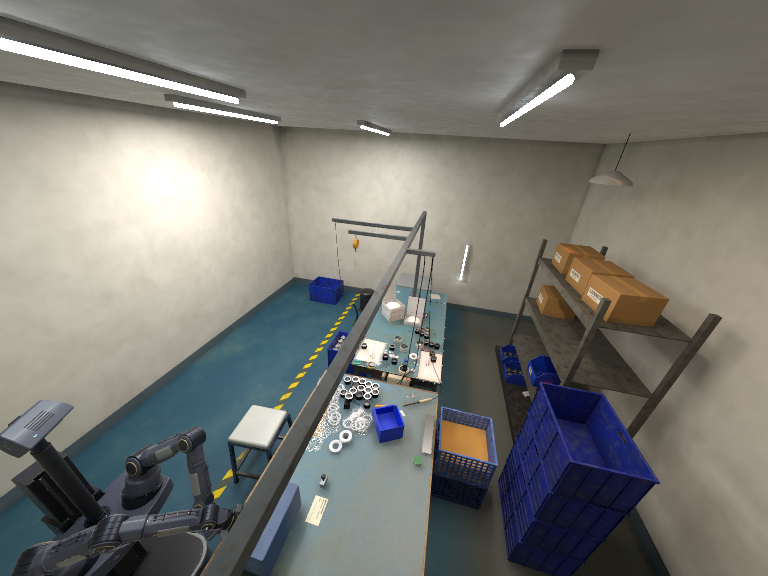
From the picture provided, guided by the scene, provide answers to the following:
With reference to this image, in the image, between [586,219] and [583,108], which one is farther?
[586,219]

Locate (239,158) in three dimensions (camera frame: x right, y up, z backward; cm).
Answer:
(-195.7, 175.3, -367.5)

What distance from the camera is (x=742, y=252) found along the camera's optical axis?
5.628 ft

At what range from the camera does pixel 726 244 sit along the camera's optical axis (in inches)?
71.65

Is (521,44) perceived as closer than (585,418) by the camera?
Yes

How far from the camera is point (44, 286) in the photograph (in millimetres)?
2041

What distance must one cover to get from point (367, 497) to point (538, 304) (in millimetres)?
2569

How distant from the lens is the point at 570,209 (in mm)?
3916

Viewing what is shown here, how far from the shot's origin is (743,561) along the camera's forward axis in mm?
1464

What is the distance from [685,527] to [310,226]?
5.377 m

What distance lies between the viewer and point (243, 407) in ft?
9.586

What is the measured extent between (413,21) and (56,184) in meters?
2.894

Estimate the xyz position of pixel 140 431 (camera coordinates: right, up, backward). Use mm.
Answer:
(-2350, -1385, -2619)

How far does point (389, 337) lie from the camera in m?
2.930

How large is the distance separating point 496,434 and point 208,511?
8.560ft

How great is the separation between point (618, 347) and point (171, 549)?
392.0 cm

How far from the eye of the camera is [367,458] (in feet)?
5.718

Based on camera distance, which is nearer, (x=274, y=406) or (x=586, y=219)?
(x=274, y=406)

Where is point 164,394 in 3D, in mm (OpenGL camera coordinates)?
(-2433, -1181, -3008)

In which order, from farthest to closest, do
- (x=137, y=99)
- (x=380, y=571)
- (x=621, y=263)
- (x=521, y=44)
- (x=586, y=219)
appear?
(x=586, y=219) > (x=621, y=263) > (x=137, y=99) > (x=380, y=571) > (x=521, y=44)

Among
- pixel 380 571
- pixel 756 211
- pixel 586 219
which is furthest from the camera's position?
pixel 586 219

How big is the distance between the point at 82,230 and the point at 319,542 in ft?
9.428

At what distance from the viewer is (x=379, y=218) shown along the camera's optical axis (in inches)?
182.60
